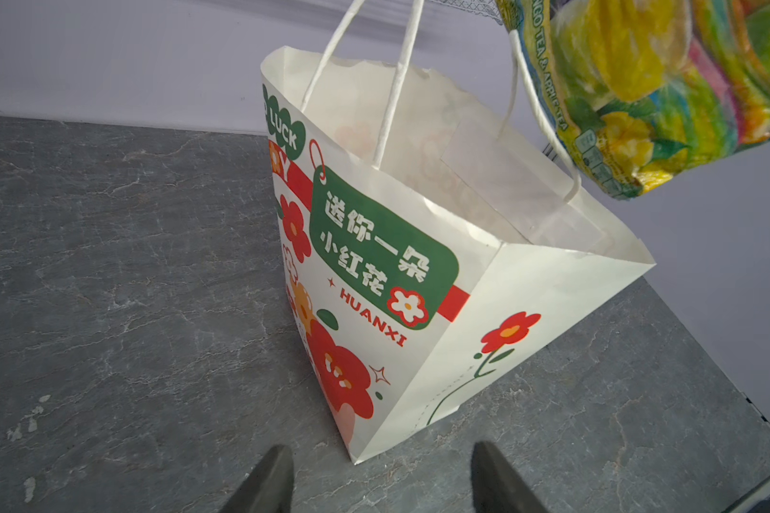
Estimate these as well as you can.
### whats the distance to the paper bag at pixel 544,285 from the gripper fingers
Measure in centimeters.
12.7 cm

